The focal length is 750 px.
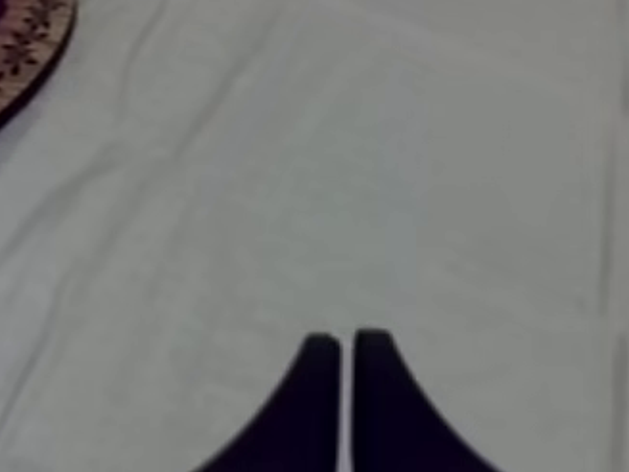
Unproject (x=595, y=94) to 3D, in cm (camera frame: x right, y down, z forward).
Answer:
(18.2, -9.2, 45.6)

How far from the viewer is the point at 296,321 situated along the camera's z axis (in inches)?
12.34

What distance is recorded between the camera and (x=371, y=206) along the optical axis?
360 millimetres

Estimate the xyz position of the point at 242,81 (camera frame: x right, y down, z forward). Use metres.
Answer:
(-0.040, -0.084, 0.402)

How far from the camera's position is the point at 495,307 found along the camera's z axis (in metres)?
0.33

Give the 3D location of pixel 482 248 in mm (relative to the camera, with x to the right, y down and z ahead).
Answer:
(81, 6, 356)

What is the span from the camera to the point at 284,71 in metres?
0.41

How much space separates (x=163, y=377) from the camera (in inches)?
11.25

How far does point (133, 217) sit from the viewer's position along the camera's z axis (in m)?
0.33

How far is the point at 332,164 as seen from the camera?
1.231ft

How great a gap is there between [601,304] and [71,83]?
0.30 meters

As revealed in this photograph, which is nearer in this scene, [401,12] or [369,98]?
[369,98]

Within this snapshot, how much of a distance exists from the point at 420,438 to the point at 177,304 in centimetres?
23.9

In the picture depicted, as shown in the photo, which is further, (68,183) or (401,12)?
(401,12)

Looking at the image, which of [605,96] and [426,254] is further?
[605,96]

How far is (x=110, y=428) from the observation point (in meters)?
0.27

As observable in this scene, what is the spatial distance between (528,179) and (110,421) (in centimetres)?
25.1

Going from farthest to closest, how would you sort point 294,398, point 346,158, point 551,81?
point 551,81 > point 346,158 > point 294,398

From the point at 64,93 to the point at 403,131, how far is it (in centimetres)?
18.3

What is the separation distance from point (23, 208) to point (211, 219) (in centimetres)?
8.8

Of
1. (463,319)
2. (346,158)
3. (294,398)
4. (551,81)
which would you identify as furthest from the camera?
(551,81)

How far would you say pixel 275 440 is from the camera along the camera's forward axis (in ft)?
0.26

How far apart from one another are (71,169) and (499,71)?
10.44 inches
